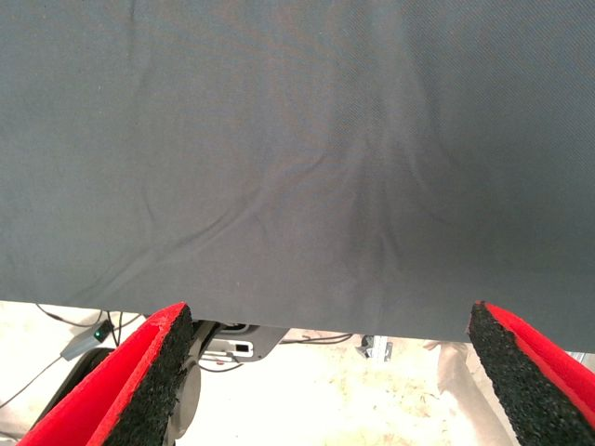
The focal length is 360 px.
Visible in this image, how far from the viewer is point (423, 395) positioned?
1.654 m

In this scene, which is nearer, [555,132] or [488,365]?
[488,365]

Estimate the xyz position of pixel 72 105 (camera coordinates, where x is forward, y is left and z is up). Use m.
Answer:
(0.219, 0.141, 0.077)

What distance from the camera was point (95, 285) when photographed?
0.903 ft

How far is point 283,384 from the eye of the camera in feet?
5.561

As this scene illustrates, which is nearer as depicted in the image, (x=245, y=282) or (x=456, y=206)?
(x=456, y=206)

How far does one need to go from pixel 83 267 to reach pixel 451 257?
0.269 metres

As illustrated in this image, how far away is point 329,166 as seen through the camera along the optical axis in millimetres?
224

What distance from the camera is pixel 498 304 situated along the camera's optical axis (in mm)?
256

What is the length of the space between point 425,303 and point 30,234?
295mm

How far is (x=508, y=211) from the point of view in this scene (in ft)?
0.743

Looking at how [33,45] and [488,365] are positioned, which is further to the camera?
[33,45]

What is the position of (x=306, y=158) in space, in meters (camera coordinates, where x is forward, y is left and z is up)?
(0.223, -0.004, 0.044)

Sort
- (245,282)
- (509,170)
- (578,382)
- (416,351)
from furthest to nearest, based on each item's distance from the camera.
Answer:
1. (416,351)
2. (245,282)
3. (509,170)
4. (578,382)

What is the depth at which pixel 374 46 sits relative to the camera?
19.3 centimetres

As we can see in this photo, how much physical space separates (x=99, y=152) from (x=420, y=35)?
206 millimetres

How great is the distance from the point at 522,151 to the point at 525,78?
4.1 cm

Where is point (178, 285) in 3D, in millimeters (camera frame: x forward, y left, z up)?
(271, 91, -42)

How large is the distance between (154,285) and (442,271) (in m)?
0.211

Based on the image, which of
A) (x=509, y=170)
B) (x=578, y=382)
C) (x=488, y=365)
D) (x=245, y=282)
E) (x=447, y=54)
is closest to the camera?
(x=578, y=382)

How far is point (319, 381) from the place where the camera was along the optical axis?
1.675m

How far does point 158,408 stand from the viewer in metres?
0.073

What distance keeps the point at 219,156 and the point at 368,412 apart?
1820 mm
